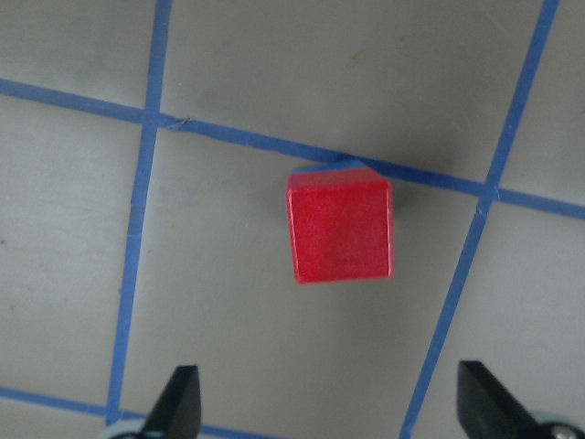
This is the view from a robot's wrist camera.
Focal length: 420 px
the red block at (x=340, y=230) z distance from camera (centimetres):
20.1
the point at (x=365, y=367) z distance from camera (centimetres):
33.4
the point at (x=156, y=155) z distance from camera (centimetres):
28.9
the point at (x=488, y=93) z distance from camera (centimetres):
27.8
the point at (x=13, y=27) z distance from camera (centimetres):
26.7
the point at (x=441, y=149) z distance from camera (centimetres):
28.8
